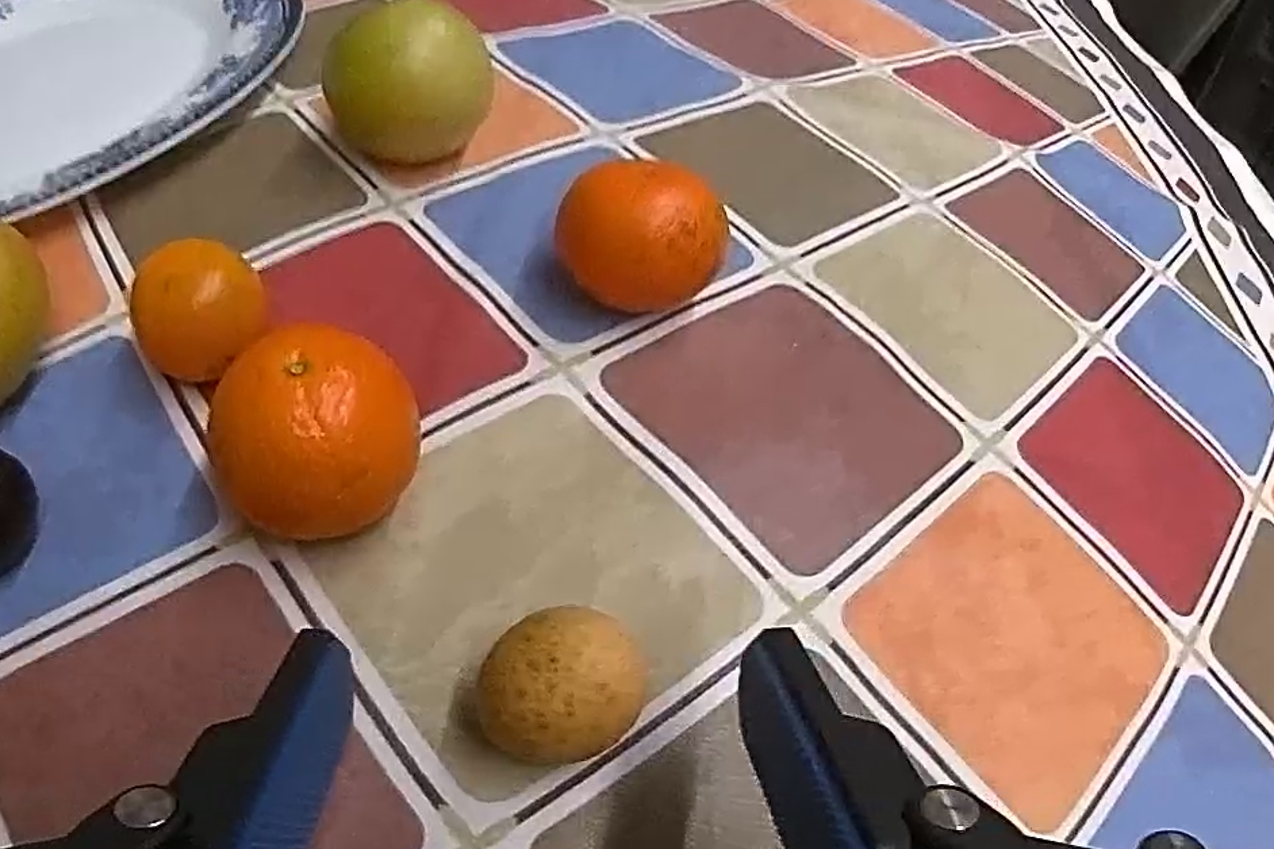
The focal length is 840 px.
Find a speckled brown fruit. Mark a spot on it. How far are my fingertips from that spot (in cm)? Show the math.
Where the fingertips would meet: at (552, 654), depth ≈ 12.9 cm
Speckled brown fruit: at (561, 683), depth ≈ 12.3 cm
Forward = object depth − fingertip depth = 12.3 − 12.9 = -0.6 cm
Right of the fingertips ≈ 0.1 cm
Down from the fingertips ≈ 0.3 cm
Distance = √(forward² + right² + down²) = √((-0.6)² + 0.1² + 0.3²) = 0.7 cm
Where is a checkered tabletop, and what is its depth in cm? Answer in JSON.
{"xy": [1008, 642], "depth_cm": 15.4}
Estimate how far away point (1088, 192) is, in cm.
27.8
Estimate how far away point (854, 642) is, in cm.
15.2
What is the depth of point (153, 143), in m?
0.214
